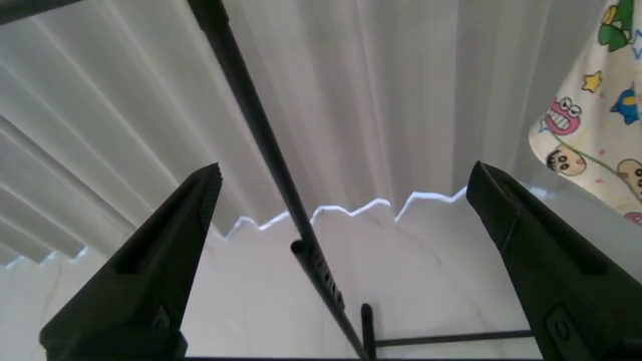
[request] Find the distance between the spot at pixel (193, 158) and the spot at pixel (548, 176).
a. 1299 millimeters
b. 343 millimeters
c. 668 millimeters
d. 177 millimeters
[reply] a. 1299 millimeters
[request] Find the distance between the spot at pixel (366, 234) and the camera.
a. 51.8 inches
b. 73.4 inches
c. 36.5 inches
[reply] a. 51.8 inches
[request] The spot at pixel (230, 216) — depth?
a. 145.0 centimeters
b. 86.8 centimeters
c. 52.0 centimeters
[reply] a. 145.0 centimeters
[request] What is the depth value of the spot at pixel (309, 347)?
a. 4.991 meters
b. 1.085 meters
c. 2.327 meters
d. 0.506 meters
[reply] b. 1.085 meters
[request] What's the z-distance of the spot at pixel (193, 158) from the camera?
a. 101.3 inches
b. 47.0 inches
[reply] b. 47.0 inches
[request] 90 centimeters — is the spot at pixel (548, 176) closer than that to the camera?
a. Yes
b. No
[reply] b. No
